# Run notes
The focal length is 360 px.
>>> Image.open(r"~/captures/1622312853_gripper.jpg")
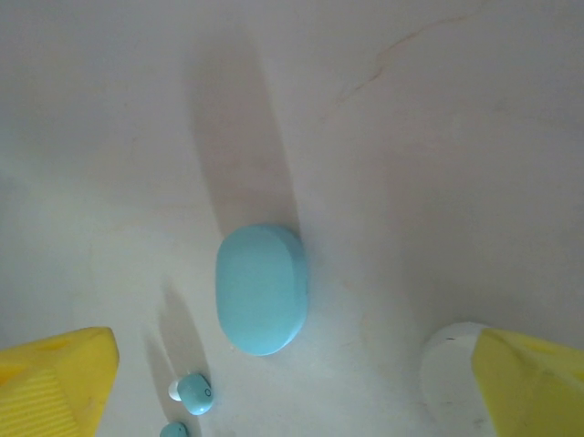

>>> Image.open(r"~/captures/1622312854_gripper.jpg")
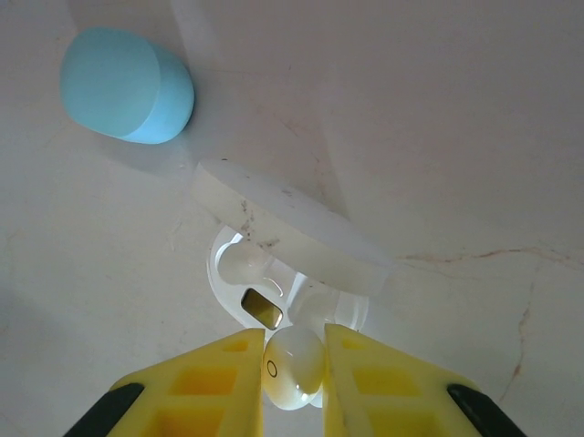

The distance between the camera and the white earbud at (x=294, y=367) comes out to 0.081 metres.
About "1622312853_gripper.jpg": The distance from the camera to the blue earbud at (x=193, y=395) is 0.191 metres.
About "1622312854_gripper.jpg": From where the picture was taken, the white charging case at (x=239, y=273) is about 0.122 metres away.
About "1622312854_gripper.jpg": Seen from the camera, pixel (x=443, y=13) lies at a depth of 0.110 metres.
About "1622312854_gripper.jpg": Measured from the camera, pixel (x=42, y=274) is 0.198 metres away.
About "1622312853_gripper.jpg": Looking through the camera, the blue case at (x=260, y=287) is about 0.160 metres away.
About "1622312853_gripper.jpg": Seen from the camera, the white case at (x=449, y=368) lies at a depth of 0.131 metres.
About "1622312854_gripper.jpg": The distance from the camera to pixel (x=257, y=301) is 0.118 metres.
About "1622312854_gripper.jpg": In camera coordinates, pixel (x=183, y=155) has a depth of 0.154 metres.
